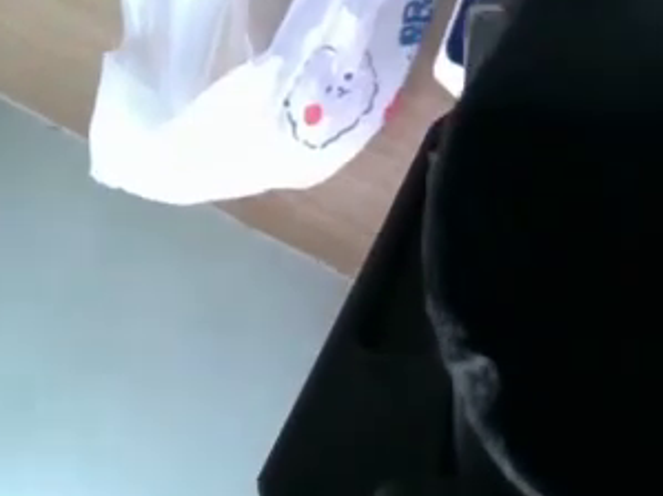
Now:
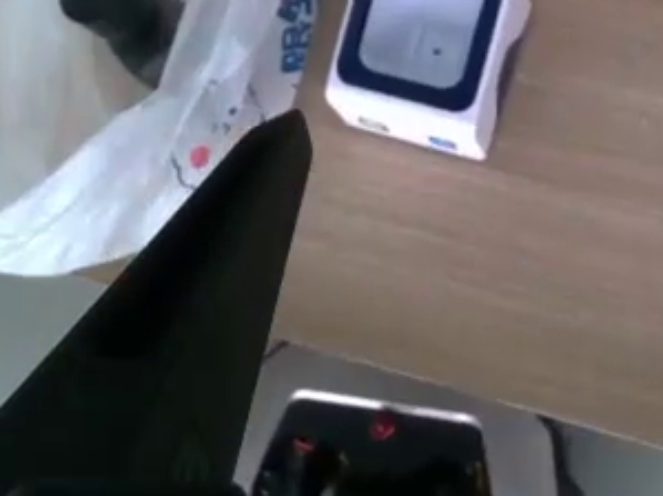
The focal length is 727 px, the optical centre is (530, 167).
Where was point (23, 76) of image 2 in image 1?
[185, 24]
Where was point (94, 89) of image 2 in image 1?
[243, 41]
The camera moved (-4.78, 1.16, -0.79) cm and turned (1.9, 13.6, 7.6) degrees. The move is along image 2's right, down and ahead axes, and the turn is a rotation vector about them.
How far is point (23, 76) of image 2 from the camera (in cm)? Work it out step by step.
Match in image 1: (185, 24)
Lens distortion: too large to triangulate
Depth by eye ≈ 42.6 cm
